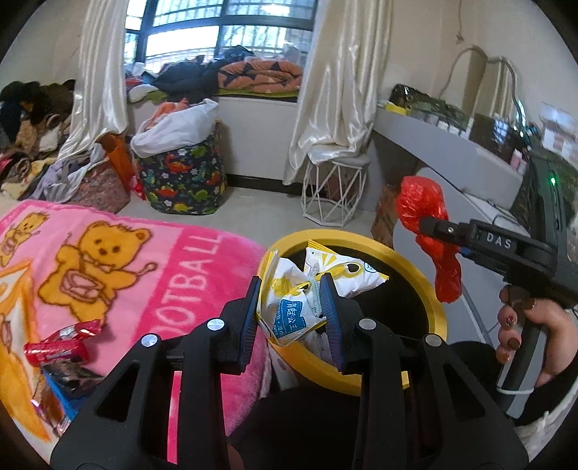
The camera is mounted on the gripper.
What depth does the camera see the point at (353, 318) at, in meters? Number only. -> 0.081
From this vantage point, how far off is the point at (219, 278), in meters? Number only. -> 0.288
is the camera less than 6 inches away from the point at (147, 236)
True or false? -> False
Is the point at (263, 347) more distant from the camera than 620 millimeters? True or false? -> False
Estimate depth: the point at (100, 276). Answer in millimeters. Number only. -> 238
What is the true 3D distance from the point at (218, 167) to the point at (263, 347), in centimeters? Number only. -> 111.8
